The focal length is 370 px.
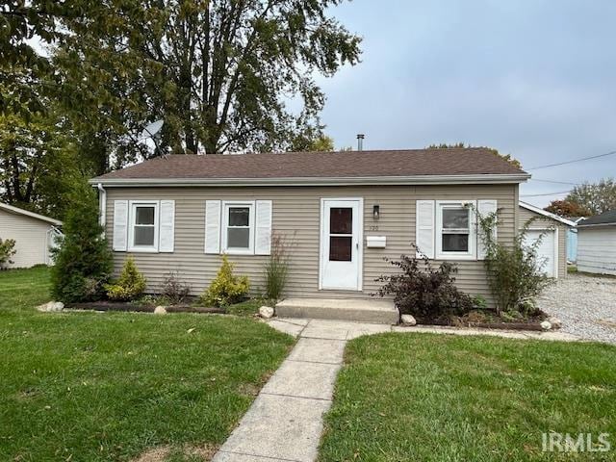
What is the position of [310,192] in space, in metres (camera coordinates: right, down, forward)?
(0.05, -0.79, 7.71)

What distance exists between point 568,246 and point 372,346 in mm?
22806

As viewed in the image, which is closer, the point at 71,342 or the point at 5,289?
the point at 71,342

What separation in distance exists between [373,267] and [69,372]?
533cm

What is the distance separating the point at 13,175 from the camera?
70.7 feet

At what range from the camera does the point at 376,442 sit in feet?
8.17

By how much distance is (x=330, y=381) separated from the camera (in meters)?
3.62

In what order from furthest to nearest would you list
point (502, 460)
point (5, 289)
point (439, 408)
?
point (5, 289)
point (439, 408)
point (502, 460)

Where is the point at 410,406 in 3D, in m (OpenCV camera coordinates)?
(0.83, 1.42, 2.99)

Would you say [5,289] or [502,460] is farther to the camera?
[5,289]

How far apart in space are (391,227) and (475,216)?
5.22 ft

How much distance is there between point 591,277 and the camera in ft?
49.1

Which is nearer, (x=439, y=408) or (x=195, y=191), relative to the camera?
(x=439, y=408)

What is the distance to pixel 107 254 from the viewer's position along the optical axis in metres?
7.87

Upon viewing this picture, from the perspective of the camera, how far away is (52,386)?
330cm

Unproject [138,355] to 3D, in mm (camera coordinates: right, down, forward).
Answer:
(-1904, 1397, 4141)

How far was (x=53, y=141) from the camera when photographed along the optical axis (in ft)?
66.4

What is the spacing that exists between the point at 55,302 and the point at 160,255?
212cm

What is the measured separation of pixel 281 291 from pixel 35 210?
817 inches

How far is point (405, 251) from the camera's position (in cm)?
733

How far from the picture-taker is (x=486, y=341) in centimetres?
495

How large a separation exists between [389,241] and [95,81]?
18.8 ft

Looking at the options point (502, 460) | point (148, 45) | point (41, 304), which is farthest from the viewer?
point (148, 45)
